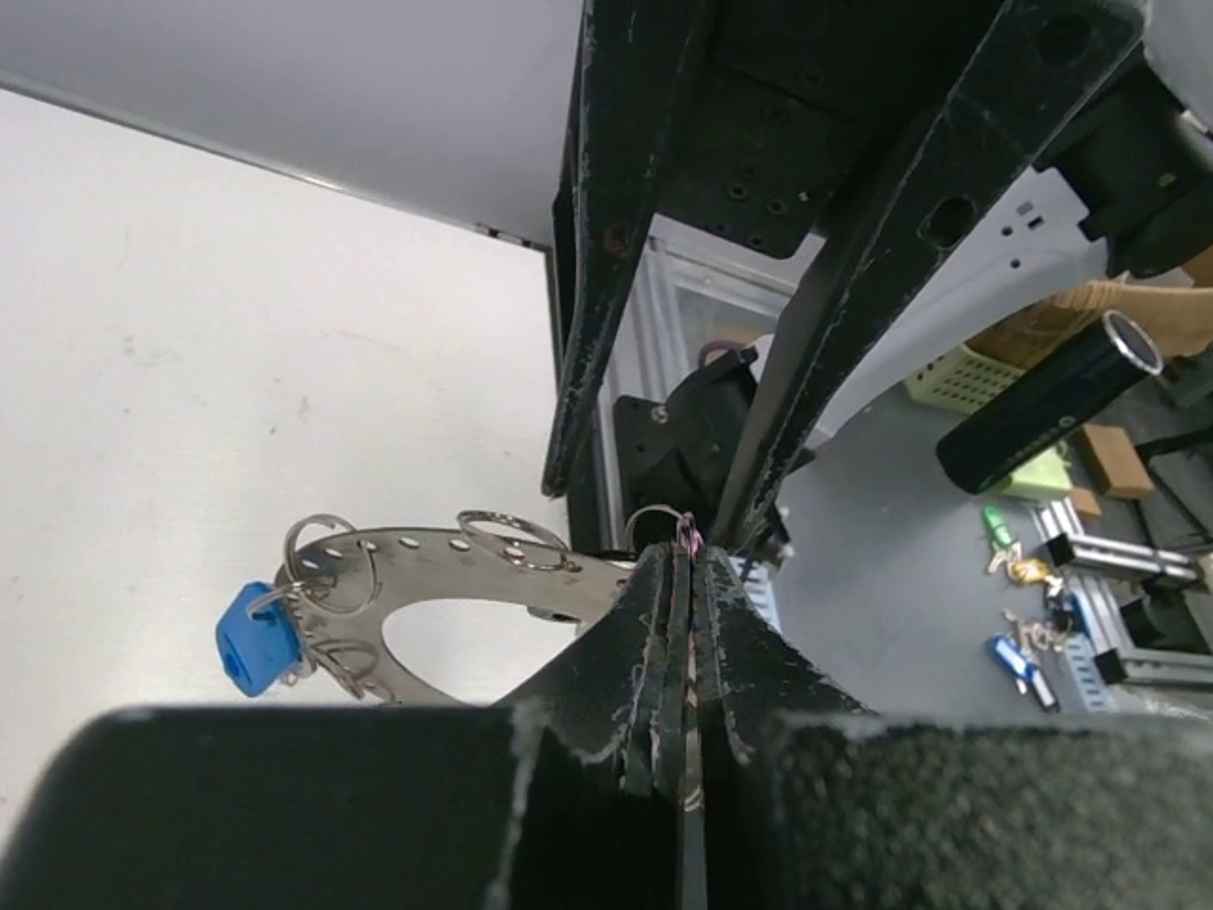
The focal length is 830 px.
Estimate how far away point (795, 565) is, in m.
0.64
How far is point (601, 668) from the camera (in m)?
0.09
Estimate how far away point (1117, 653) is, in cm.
78.2
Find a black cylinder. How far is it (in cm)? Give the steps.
Location: (1105, 359)
Opposite edges: (944, 471), (1146, 333)
Apparent size = sqrt((1146 - 944)^2 + (471 - 333)^2) = 245 px
Actual size ≈ 21.9 cm
Depth = focal length * actual size / apparent size = 830 * 21.9 / 245 = 74.2 cm
